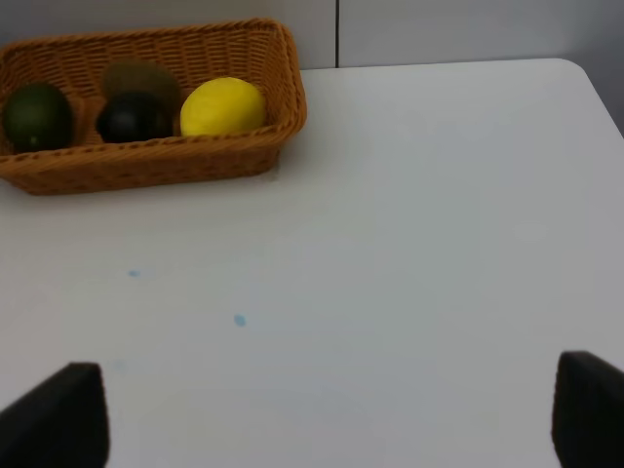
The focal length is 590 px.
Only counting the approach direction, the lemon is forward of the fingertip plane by 42cm.
